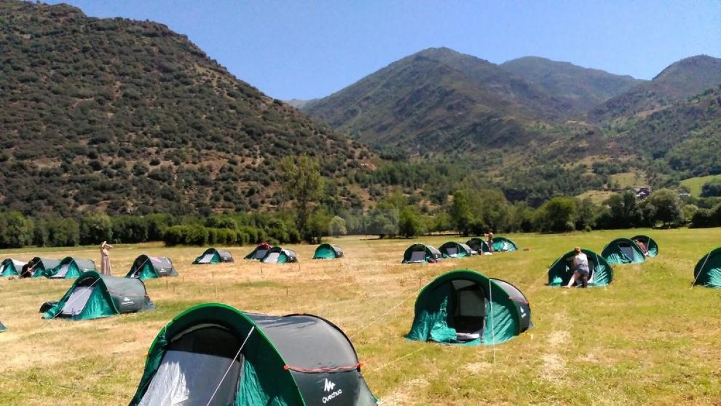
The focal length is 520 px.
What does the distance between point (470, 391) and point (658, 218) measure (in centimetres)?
8260

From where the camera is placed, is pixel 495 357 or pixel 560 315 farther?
pixel 560 315

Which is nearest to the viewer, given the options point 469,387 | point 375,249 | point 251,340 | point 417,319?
point 251,340

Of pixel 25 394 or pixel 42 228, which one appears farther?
pixel 42 228

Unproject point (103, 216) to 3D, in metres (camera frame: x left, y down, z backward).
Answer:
(33.61, 1.73, -68.38)

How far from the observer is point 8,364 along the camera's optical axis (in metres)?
11.9

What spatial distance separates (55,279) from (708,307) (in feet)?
97.0

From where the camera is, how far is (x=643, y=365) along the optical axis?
10.3 meters

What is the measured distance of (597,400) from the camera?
8.68 m

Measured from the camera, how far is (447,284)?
13.5 m

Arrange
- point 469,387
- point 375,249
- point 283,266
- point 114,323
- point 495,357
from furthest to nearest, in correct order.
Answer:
1. point 375,249
2. point 283,266
3. point 114,323
4. point 495,357
5. point 469,387

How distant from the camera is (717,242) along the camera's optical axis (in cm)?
3809

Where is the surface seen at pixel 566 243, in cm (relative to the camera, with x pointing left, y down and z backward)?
(-1906, 373, -4850)

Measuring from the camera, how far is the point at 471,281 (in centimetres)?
1352

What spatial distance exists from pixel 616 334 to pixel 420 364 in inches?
213

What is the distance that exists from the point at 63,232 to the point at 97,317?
56.9 meters

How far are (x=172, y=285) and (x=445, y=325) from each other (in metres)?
17.1

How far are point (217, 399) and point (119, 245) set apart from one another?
64559 millimetres

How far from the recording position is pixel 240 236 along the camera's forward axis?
203ft

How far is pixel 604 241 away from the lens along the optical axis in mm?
49094

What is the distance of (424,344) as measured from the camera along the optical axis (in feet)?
41.8

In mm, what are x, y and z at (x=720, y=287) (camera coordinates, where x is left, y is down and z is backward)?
(-12271, 2886, -17844)

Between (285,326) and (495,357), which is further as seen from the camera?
(495,357)
